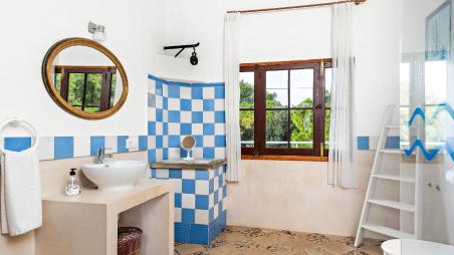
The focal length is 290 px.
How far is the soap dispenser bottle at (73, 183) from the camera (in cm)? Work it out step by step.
Edges: (72, 167), (72, 195)
True span ≈ 18.0 cm
Span in pixels = 195 - 167 = 28 px
Distance from the camera = focal length · true span / span in pixels = 290 · 18.0 / 28 = 186.4 cm
